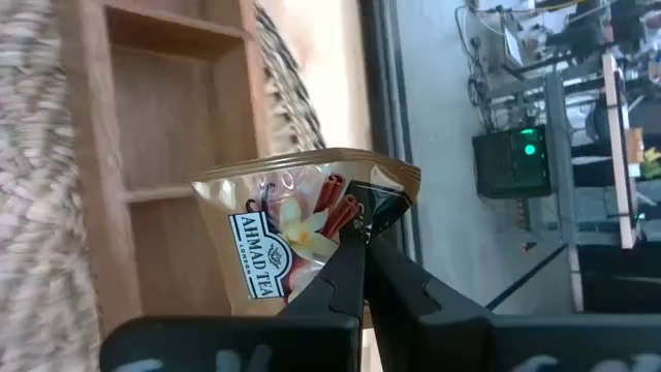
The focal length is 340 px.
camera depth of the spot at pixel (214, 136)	0.19 meters
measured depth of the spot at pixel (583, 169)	2.23 meters
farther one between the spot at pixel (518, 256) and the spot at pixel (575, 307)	the spot at pixel (575, 307)
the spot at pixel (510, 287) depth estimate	2.76 meters
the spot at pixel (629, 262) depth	3.13 meters
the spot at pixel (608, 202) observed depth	2.15 meters
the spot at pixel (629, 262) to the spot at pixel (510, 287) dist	1.39 meters
